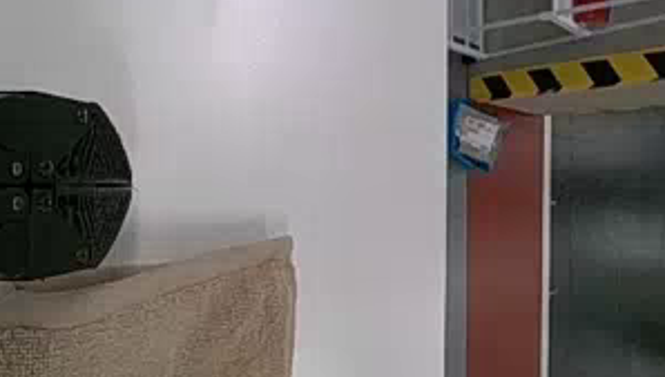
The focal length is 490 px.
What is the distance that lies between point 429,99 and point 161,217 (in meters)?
0.256

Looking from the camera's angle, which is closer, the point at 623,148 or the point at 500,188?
the point at 500,188

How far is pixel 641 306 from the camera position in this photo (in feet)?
14.632

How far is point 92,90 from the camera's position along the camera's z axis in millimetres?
220

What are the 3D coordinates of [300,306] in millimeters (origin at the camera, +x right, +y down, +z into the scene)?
(-22, 77, 316)

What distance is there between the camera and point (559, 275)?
2.978 metres

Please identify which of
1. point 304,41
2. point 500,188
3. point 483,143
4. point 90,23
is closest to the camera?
point 90,23

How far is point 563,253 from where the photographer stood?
9.966ft

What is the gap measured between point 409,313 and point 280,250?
16.3 cm

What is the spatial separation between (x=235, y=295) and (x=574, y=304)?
3403 millimetres

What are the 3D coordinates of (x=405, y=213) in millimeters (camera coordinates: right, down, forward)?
(57, 20, 394)

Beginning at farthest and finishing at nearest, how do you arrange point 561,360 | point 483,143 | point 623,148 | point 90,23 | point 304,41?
point 623,148
point 561,360
point 483,143
point 304,41
point 90,23

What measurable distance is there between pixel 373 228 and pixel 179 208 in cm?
16.0

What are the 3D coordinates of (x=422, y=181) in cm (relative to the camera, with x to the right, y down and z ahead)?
(7.4, -0.6, 40.9)

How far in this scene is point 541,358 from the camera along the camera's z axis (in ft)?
9.179

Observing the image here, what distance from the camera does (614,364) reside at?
386.8 cm

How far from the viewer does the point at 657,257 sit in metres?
4.871

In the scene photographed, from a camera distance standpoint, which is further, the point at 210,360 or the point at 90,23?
the point at 210,360

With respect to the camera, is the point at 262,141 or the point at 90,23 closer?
the point at 90,23

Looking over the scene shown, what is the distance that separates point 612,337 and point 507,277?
76.68 inches

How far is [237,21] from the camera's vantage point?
27.7 cm

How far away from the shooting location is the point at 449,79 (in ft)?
6.577

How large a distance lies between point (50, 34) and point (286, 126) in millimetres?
142
